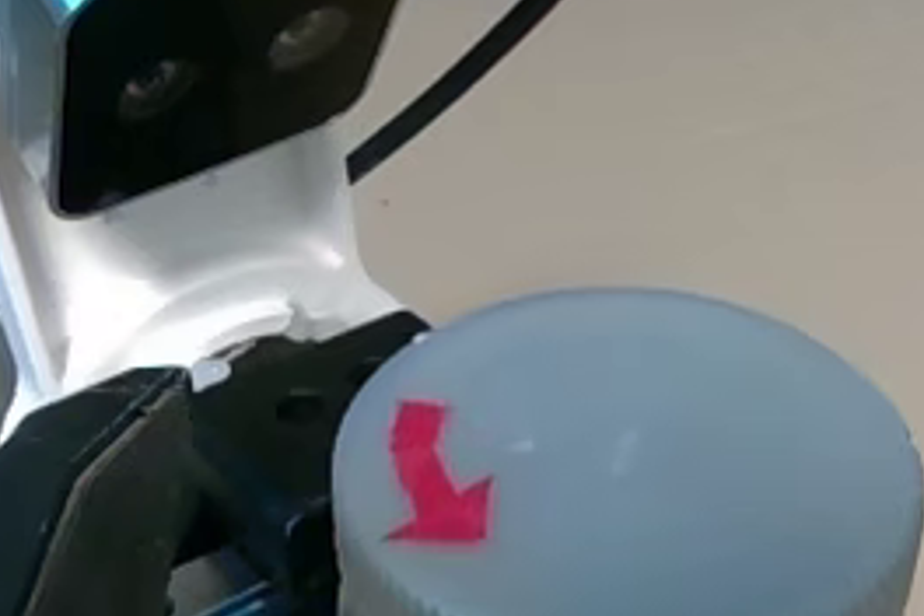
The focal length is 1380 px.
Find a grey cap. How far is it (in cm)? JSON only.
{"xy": [628, 509], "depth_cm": 12.0}
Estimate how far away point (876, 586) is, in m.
0.11
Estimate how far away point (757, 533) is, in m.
0.12
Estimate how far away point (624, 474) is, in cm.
12.3
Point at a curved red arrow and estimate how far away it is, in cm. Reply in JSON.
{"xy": [449, 512], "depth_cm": 12.2}
